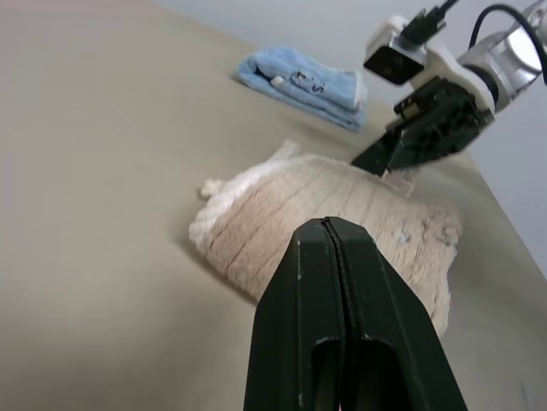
Operator: How much distance separates the camera from the spot at pixel (x=466, y=185)? A rough figure will do.
Robot: 40 cm
Operator: How much distance separates the camera from the spot at pixel (x=202, y=287)? A rough figure will do.
Robot: 16 cm
Operator: How much distance separates the camera from the spot at pixel (x=217, y=296)? A rough figure will do.
Robot: 16 cm
Operator: How much distance separates the camera from the spot at pixel (x=266, y=52)? A rough figure will do.
Robot: 44 cm
Operator: How much distance separates the camera from the spot at pixel (x=319, y=144)? A rough figure will do.
Robot: 35 cm
Operator: How much distance separates the camera from the spot at pixel (x=389, y=53)? A rough figure will do.
Robot: 28 cm
Operator: Estimate the camera's range to the spot at pixel (x=144, y=255). A rough figure will do.
Robot: 16 cm
Operator: What distance is there between the spot at pixel (x=217, y=296) and the spot at pixel (x=144, y=255)? A rough figure will do.
Robot: 4 cm
